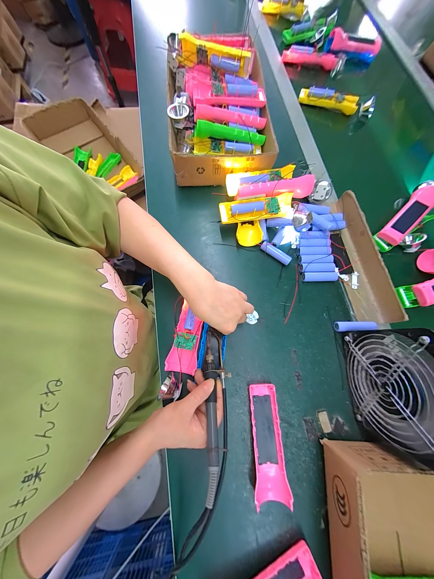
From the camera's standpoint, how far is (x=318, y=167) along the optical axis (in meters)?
0.437

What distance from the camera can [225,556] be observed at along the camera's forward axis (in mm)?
258

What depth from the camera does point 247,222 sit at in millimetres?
387

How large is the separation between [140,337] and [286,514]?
0.340m

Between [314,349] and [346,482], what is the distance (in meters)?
0.170

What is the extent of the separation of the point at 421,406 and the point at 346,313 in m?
0.169

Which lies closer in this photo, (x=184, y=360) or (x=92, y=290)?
(x=92, y=290)

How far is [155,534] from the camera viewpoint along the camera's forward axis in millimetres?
759

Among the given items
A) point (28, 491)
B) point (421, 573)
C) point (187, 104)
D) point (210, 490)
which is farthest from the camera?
point (187, 104)

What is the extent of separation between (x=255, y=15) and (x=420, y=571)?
139.9cm

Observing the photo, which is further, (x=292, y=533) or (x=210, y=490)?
(x=292, y=533)

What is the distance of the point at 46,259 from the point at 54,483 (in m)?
0.192

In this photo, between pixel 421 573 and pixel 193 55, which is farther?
pixel 193 55

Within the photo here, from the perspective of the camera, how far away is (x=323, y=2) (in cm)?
96.3

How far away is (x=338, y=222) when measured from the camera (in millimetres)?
379

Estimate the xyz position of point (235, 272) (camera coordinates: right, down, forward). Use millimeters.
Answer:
(38, -35, 372)

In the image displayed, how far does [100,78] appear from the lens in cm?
172.6

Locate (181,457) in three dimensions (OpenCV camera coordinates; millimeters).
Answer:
(-59, 280, 303)

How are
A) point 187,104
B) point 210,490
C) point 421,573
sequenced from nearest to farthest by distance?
point 210,490, point 421,573, point 187,104

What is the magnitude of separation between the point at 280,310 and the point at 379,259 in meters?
0.199

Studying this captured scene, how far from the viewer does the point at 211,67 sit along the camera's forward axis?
1.353 feet

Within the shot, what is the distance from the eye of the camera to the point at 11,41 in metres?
1.339

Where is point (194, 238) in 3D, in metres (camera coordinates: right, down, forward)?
(-0.049, -0.109, 0.387)
